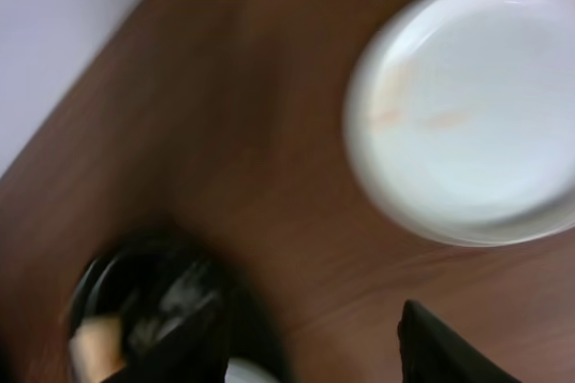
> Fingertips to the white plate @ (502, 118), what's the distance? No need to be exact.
About 0.23 m from the white plate @ (502, 118).
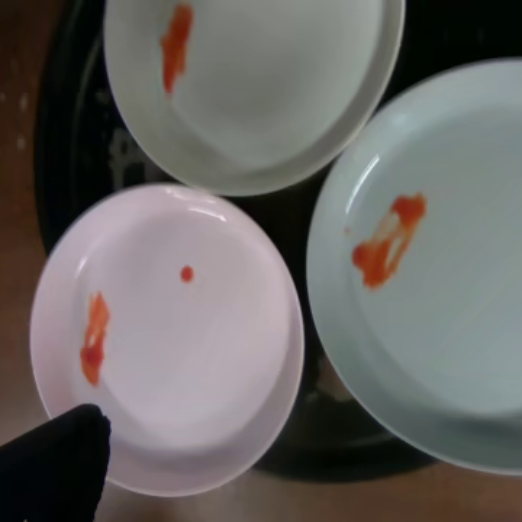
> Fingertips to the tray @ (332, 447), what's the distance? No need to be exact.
About 0.21 m from the tray @ (332, 447).
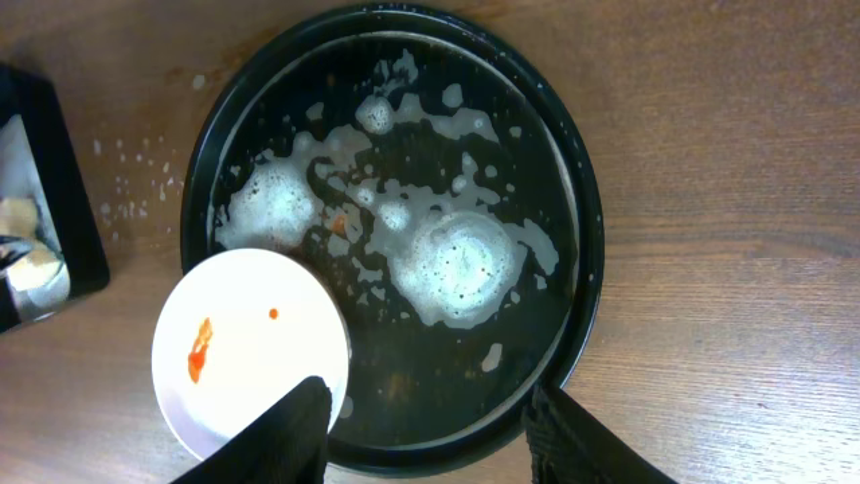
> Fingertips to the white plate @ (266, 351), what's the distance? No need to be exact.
About 0.33 m from the white plate @ (266, 351).
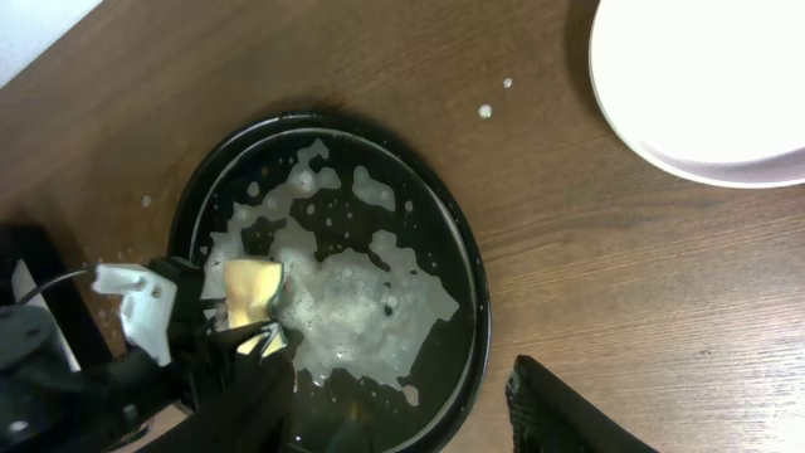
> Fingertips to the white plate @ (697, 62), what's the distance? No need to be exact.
About 0.30 m from the white plate @ (697, 62).
